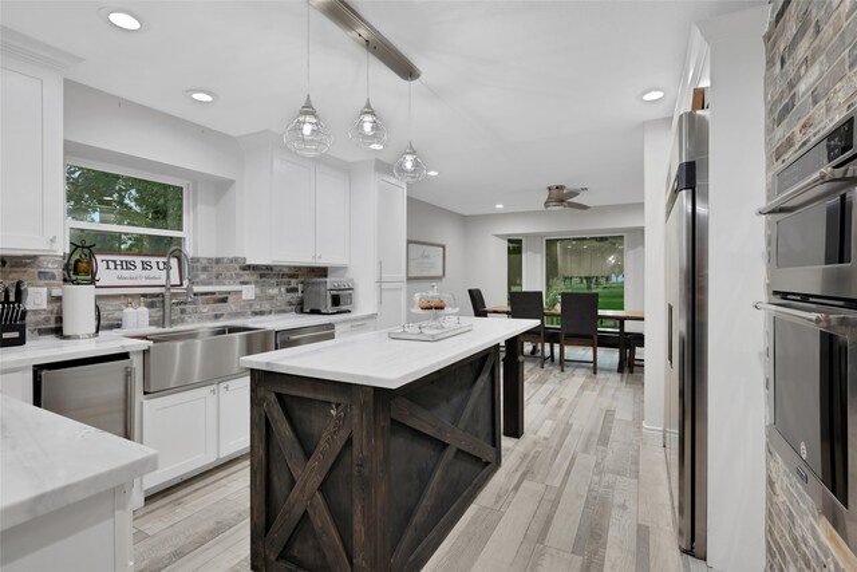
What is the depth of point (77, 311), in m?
2.498
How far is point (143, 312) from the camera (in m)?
2.996
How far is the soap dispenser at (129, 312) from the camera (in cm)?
292.8
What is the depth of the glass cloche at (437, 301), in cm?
255.1
